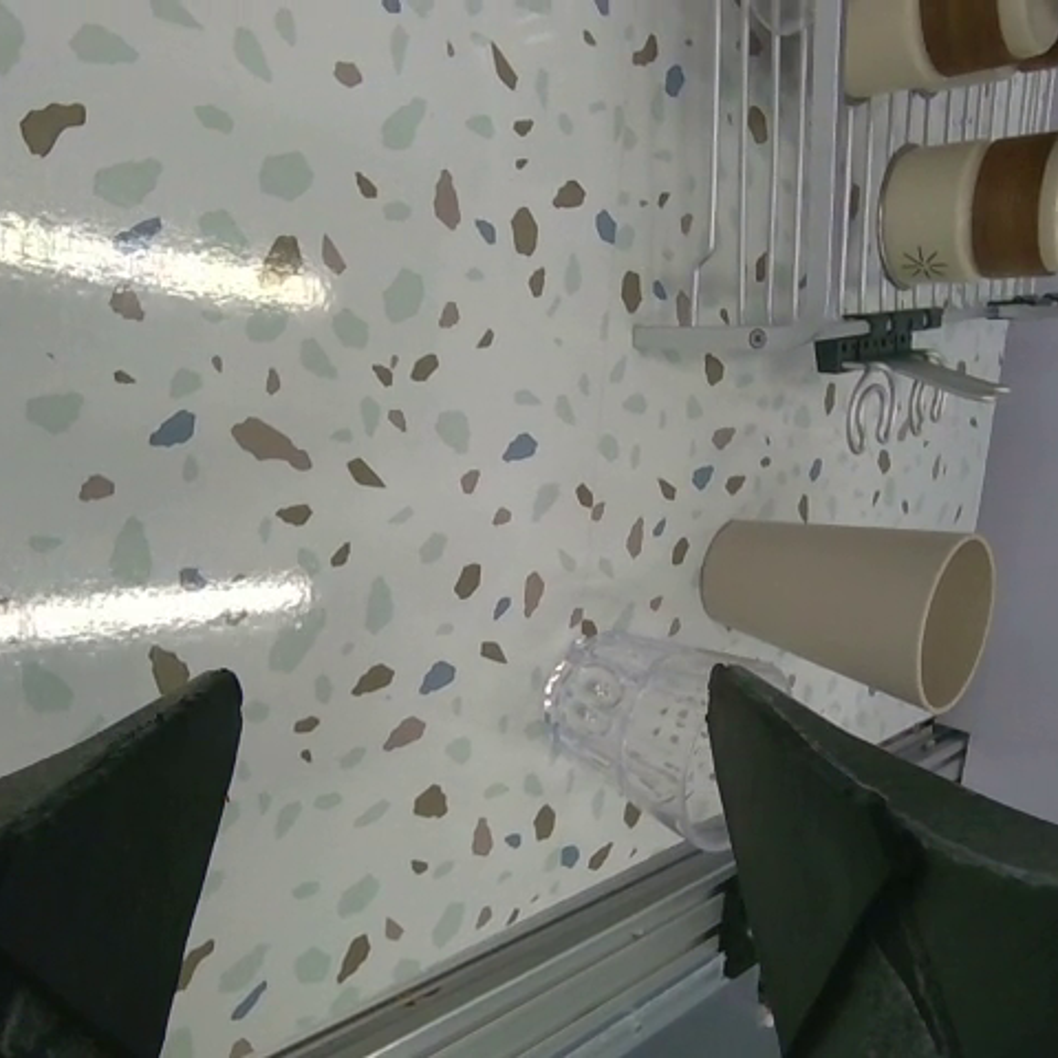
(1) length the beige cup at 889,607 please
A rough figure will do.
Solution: 6 inches.
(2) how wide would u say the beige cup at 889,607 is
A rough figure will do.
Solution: 3 inches.
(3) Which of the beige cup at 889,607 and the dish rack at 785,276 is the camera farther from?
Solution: The dish rack.
